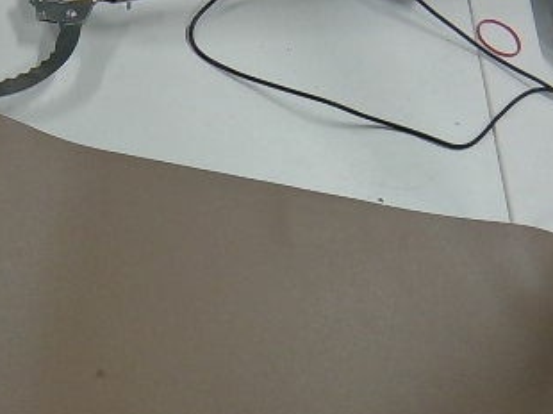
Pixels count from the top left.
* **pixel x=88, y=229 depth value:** 36.9 cm.
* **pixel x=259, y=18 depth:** 65.4 cm.
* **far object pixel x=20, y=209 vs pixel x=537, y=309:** Pixel x=537, y=309.
